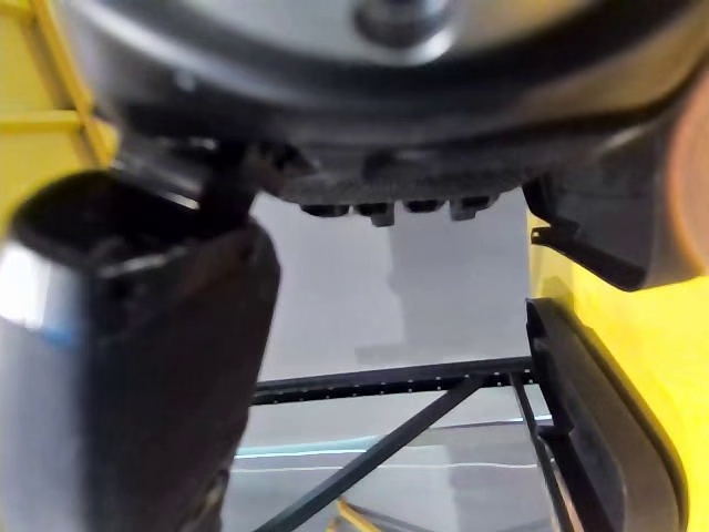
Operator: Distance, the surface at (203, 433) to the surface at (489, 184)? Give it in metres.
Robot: About 0.074 metres
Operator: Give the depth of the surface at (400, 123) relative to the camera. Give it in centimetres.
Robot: About 5.7 centimetres
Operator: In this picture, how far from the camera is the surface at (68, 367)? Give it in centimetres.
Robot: About 4.1 centimetres
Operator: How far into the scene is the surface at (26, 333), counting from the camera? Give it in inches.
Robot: About 1.6 inches
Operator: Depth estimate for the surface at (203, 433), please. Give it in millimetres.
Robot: About 62 millimetres
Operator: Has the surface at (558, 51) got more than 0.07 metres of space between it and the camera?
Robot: No
